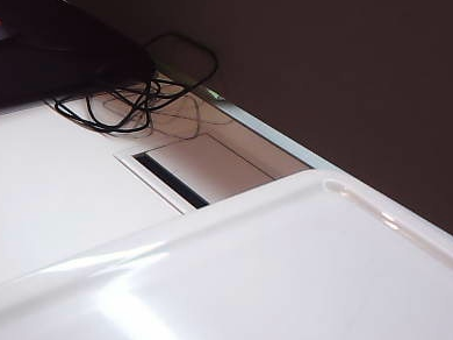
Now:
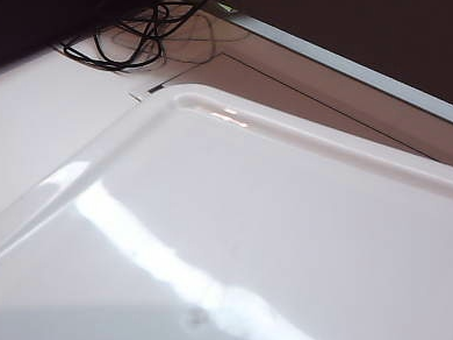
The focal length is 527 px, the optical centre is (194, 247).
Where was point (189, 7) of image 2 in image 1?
[181, 88]
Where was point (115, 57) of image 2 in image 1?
[104, 120]
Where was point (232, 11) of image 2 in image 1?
[219, 98]
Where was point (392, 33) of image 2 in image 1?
[363, 140]
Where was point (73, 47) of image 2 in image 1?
[65, 104]
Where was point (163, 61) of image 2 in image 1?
[149, 131]
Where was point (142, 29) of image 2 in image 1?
[133, 100]
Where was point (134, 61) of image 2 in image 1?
[122, 126]
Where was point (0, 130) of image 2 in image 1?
out of view
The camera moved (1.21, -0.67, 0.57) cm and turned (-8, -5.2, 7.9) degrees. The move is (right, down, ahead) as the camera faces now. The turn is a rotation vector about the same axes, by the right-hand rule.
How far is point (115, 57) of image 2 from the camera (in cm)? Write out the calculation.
Match in image 1: (104, 120)
Lens distortion: small
Without the rotation = (104, 120) rotated by (8, 5.2, -7.9) degrees = (128, 52)
Disparity in x = 128 - 115 = 13 px
Pixels from centre = 128 - 194 = -66 px
Depth = (focal length × move right - pixels from centre × move ahead) / disparity = (527 × 1.21 - (-66) × 0.57) / 13 = (637.67 - (-37.62)) / 13 = 675.29 / 13 = 51.9 cm
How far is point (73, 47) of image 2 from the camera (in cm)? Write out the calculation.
Match in image 1: (65, 104)
Lens distortion: small
Without the rotation = (65, 104) rotated by (8, 5.2, -7.9) degrees = (86, 42)
Disparity in x = 86 - 73 = 13 px
Pixels from centre = 86 - 194 = -108 px
Depth = (focal length × move right - pixels from centre × move ahead) / disparity = (527 × 1.21 - (-108) × 0.57) / 13 = (637.67 - (-61.56)) / 13 = 699.23 / 13 = 53.8 cm
